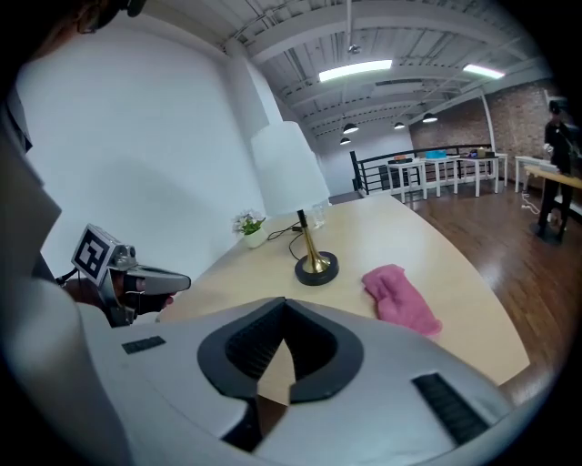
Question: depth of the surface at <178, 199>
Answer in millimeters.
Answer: 586 mm

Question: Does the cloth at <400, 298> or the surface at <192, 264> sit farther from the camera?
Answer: The surface at <192, 264>

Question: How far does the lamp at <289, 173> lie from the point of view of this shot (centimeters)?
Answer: 24.1 cm

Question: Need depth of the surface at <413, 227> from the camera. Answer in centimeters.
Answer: 38.8 cm

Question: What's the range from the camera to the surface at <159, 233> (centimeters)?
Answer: 48.3 cm

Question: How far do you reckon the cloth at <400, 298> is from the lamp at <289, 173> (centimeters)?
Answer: 29.6 cm

